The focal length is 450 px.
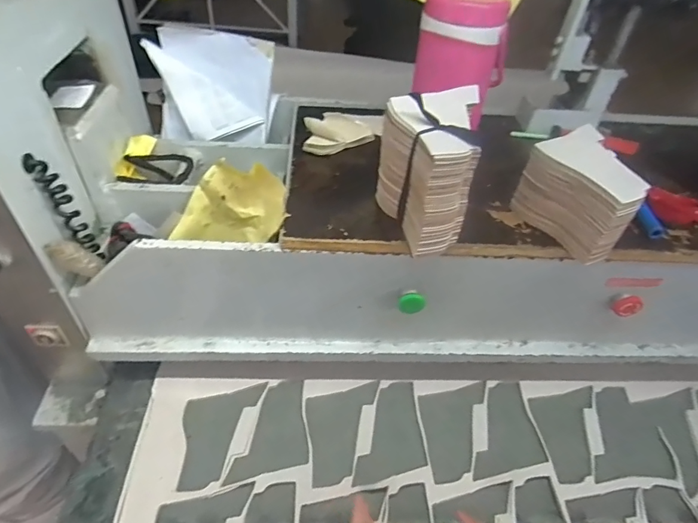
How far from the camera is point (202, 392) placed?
75.6 cm

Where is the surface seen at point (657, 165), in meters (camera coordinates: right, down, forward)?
(0.567, -0.177, 0.826)

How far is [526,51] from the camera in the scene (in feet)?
3.307

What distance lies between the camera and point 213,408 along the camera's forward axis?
0.743 metres

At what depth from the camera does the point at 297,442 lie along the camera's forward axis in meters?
0.709

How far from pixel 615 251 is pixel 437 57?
0.379m

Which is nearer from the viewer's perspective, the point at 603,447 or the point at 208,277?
the point at 603,447

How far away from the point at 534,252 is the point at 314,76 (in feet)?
5.175

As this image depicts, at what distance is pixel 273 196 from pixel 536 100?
710 millimetres

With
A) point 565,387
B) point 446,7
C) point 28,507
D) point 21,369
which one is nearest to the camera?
point 446,7

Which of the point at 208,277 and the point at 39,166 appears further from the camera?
the point at 208,277

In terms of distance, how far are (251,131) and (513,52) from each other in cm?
64.8

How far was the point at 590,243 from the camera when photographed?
55.3 centimetres

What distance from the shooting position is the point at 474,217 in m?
0.640

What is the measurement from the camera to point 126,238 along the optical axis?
695 mm

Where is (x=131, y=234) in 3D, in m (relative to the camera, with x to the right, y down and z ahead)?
(-0.338, -0.041, 0.698)

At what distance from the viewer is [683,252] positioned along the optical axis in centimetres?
59.8

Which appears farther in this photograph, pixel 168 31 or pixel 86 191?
pixel 168 31

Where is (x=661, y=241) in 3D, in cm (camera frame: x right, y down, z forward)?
(43.4, -2.8, 62.4)

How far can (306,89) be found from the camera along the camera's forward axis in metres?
1.964

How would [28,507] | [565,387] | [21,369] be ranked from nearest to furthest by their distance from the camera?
[565,387] → [21,369] → [28,507]

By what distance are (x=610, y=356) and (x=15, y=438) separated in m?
1.264

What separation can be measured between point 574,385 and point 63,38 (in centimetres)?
98.6
